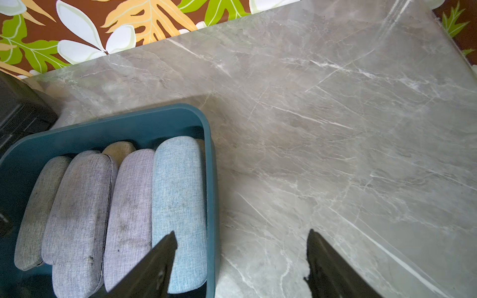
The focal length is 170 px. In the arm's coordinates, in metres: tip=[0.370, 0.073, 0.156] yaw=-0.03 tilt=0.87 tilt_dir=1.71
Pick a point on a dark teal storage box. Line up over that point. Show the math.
Dark teal storage box: pixel (144, 127)
Spot straight below the gripper: (259, 231)
Error right in the picture ≈ -0.169 m
Error up in the picture ≈ 0.137 m
Picture right, in the arm's axes = (cos(yaw), sin(yaw)) = (cos(-0.03), sin(-0.03)) = (1.000, -0.030)
Picture up, in the arm's axes = (-sin(yaw), cos(yaw)) = (0.030, 1.000)
Move = error right · picture right + error up · picture up = -0.169 · (1.000, -0.030) + 0.137 · (0.030, 1.000) = (-0.165, 0.142) m
New position = tip + move = (0.370, 0.073) + (-0.165, 0.142) = (0.205, 0.215) m
Length of the move = √((-0.165)² + 0.142²) = 0.218 m
Lined up already (within 0.02 m)? 0.218 ≥ 0.02, so no
